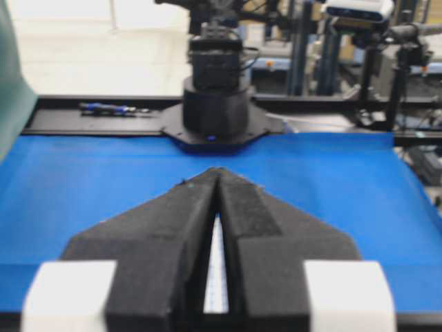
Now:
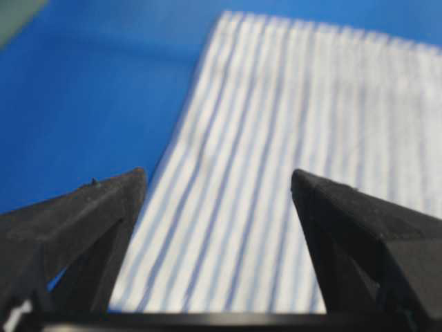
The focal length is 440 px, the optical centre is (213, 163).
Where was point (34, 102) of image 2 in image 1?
out of view
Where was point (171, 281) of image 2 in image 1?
out of view
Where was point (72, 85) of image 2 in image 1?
out of view
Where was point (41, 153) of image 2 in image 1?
out of view
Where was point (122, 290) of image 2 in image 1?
out of view
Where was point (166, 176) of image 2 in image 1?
out of view
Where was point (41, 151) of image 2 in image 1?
out of view
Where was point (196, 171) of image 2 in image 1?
out of view
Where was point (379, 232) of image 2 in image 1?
on the gripper
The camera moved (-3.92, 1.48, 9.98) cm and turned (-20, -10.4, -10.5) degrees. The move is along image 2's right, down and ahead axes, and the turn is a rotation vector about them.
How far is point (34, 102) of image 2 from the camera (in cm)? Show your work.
Same point in image 1: out of view, so can't triangulate
Depth ≈ 39.6 cm
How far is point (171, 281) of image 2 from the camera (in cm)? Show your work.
Same point in image 1: out of view, so can't triangulate
Depth ≈ 29.1 cm
